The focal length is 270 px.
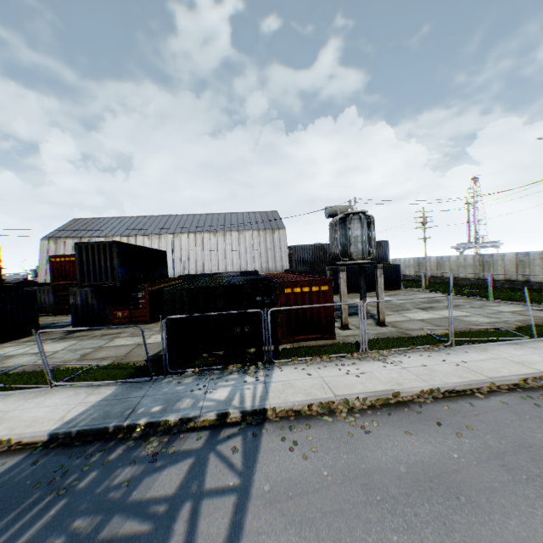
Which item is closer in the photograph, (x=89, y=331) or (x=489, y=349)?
(x=489, y=349)

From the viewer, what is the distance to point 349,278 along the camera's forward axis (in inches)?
1204

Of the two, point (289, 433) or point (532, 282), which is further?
point (532, 282)

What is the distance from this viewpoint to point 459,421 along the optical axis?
21.4ft

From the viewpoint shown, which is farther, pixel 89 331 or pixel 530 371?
pixel 89 331

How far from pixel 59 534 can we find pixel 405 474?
231 inches

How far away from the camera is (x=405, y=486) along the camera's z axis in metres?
4.77

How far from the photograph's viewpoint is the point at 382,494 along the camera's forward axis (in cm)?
464

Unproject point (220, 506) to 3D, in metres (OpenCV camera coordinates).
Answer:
(-0.87, 3.97, 4.58)

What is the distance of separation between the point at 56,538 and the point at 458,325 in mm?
16857

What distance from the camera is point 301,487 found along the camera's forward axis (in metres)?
4.88

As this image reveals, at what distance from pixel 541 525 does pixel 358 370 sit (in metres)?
5.52

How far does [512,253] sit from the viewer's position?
27.1 metres

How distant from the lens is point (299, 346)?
12.6 meters

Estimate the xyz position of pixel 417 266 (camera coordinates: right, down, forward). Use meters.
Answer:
(22.54, -0.72, 41.81)

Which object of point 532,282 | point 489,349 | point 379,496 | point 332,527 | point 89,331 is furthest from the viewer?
point 532,282

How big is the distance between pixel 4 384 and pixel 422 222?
38074 millimetres

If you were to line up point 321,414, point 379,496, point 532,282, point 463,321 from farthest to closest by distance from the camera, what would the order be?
point 532,282 → point 463,321 → point 321,414 → point 379,496

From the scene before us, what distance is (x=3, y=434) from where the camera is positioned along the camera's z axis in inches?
266

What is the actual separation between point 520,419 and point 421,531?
4.49m

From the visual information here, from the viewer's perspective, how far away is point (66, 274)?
26.7 m

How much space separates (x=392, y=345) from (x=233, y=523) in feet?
31.1

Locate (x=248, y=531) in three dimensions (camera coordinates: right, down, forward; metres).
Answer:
(-0.35, 3.95, 4.13)
